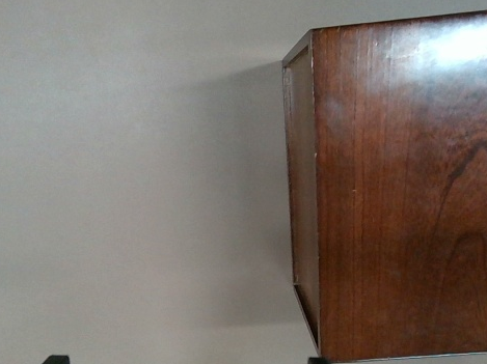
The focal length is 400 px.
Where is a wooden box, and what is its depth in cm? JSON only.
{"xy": [414, 115], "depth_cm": 37.5}
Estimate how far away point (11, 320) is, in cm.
68.8
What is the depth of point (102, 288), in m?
0.666
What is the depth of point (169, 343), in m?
0.687
